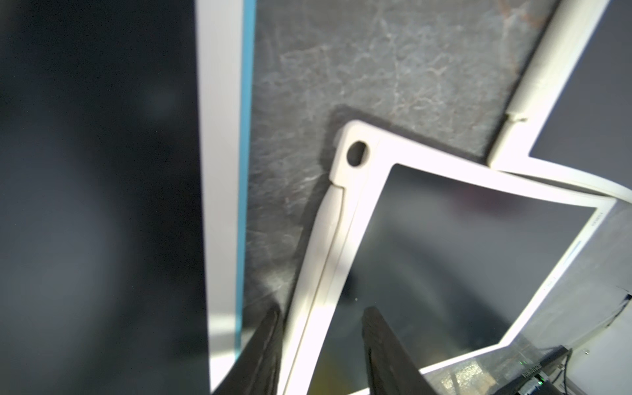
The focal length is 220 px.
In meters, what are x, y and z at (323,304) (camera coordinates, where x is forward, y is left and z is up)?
(0.090, -0.003, -0.042)

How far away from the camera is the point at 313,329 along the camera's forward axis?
0.094 m

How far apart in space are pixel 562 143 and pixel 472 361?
0.212 metres

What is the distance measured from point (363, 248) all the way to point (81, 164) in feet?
0.280

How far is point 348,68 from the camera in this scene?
65mm

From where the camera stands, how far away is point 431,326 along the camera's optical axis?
0.141 m

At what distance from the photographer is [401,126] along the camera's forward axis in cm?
7.9

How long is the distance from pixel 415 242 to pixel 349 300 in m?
0.038

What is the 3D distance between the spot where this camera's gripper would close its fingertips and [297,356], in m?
0.019

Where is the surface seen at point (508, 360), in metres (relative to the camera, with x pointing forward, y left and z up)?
(0.268, -0.233, -0.189)

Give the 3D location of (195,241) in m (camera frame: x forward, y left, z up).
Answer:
(0.067, 0.037, -0.013)

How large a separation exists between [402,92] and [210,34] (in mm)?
58

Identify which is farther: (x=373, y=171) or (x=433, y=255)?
(x=433, y=255)

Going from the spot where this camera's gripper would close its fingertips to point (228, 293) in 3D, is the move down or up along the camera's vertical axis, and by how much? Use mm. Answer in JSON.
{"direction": "up", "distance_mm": 18}

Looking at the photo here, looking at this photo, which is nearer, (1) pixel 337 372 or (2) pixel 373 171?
(2) pixel 373 171

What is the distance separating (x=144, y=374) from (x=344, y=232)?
8.8 cm

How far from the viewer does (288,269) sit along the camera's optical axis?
0.087 meters

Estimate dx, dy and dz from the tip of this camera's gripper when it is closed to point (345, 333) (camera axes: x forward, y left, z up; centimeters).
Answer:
(1.1, -1.4, -1.2)

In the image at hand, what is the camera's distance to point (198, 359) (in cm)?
8.7

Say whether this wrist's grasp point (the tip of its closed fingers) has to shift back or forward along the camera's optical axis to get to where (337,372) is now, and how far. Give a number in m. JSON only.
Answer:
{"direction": "forward", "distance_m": 0.023}

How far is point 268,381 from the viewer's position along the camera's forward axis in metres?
0.075

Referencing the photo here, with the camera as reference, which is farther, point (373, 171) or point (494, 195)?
point (494, 195)

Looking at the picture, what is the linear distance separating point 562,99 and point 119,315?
0.183 metres

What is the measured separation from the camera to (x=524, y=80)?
8.9 cm

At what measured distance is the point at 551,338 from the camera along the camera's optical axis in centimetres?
30.6
